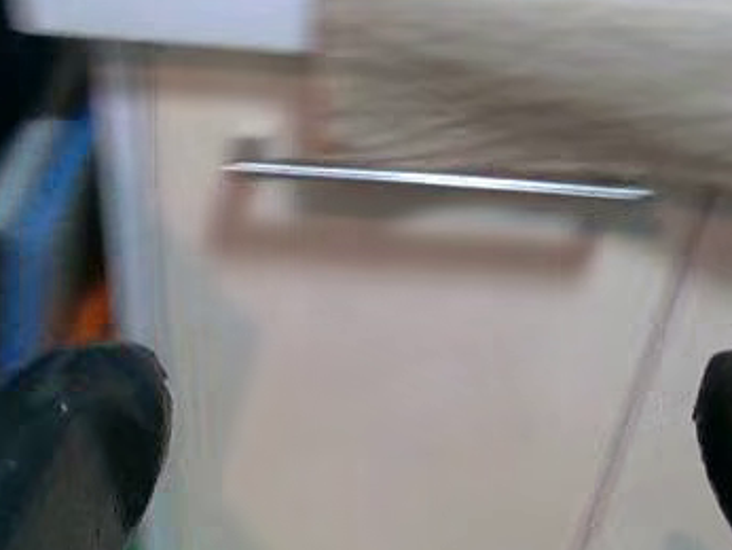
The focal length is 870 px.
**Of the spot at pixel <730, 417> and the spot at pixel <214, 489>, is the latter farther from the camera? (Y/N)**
Y

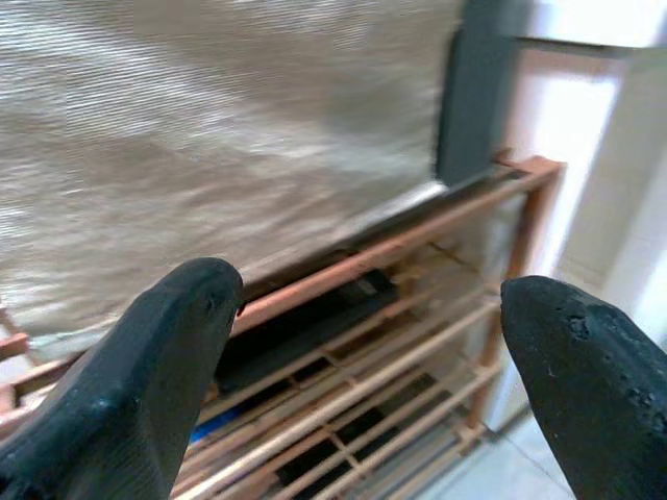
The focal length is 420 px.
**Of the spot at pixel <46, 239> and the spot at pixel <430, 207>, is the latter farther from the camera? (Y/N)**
Y

